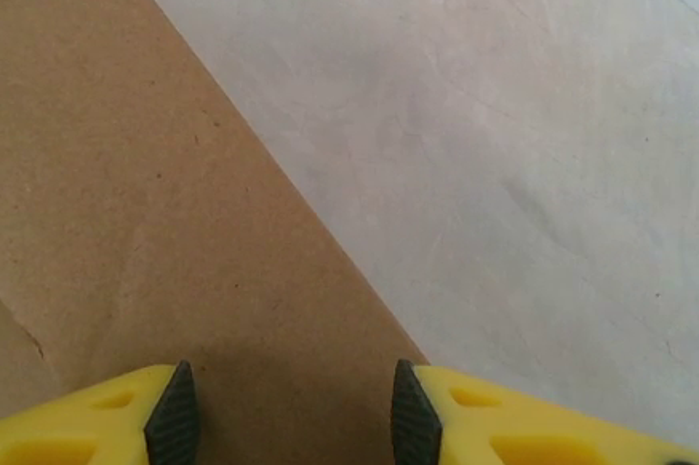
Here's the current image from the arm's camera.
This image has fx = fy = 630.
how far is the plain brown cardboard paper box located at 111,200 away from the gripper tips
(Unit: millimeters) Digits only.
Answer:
44
